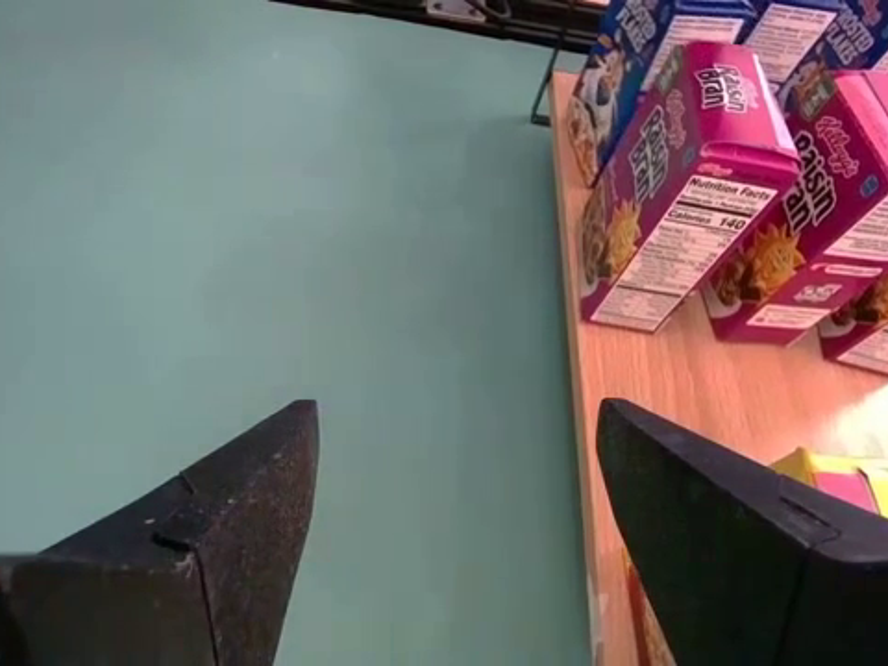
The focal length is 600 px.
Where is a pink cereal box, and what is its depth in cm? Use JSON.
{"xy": [702, 167], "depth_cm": 23.0}
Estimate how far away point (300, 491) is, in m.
0.092
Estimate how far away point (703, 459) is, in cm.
8.1
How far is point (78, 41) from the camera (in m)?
0.450
